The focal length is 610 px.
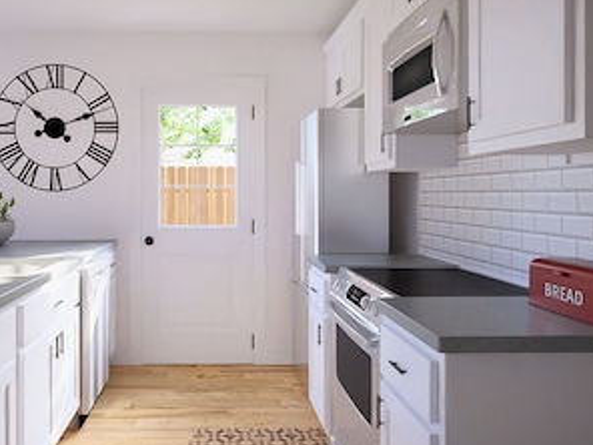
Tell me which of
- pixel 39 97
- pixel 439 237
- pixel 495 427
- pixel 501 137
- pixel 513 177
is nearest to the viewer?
pixel 495 427

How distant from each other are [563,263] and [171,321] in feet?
9.87

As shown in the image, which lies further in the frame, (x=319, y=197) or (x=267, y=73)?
(x=267, y=73)

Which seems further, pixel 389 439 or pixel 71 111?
pixel 71 111

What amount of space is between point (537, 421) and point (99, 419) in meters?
2.39

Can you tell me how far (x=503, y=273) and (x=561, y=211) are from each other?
1.48ft

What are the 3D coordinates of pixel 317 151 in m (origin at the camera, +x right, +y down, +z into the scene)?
(0.10, -0.38, 3.30)

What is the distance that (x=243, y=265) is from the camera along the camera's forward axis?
428 cm

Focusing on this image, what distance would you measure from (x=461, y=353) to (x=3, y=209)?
313 centimetres

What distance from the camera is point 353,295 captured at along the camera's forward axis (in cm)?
230

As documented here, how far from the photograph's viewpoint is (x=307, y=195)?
11.5 feet

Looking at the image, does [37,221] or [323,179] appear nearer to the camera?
[323,179]

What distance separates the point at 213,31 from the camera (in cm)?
417

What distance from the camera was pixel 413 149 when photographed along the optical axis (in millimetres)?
2457

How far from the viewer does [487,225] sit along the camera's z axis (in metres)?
2.60

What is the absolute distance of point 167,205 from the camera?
4.21 meters

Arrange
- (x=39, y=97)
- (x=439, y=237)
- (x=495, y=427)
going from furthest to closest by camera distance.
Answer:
(x=39, y=97) → (x=439, y=237) → (x=495, y=427)

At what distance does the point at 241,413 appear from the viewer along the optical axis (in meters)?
3.34

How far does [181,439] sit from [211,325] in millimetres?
1372

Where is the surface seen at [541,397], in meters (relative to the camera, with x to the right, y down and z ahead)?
(0.55, 0.40, 1.48)

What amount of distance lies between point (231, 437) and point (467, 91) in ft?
6.52

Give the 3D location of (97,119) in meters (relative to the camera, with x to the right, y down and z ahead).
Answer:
(-1.40, -0.72, 4.11)

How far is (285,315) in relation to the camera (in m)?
4.32
